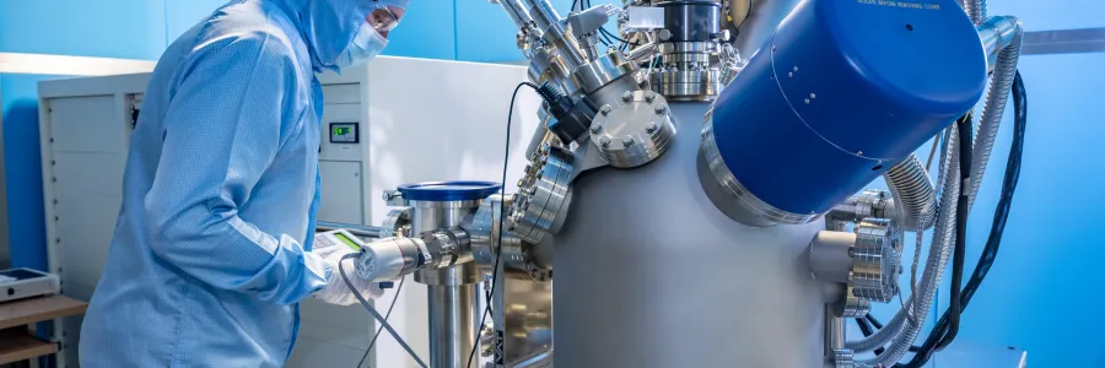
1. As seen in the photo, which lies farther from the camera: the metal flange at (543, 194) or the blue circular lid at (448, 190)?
blue circular lid
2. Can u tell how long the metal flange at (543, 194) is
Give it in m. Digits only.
0.16
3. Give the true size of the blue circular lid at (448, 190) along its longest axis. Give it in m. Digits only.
0.19
